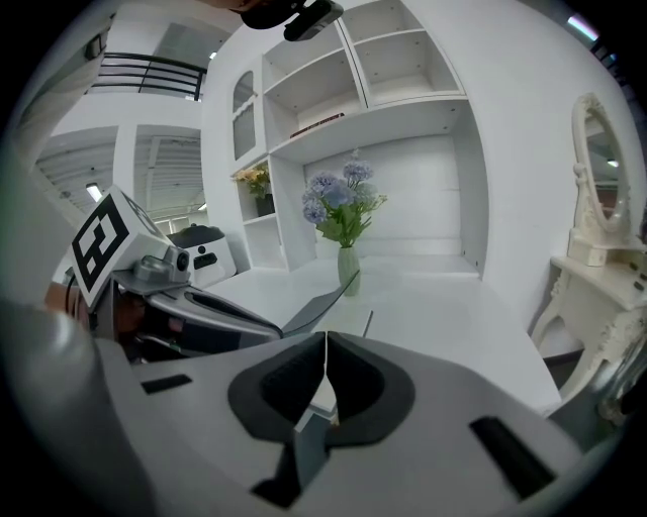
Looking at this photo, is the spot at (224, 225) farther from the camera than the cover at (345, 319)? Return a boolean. True
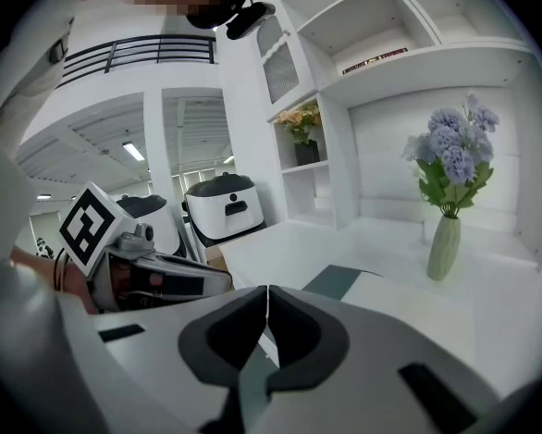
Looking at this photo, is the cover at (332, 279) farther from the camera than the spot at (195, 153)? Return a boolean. False
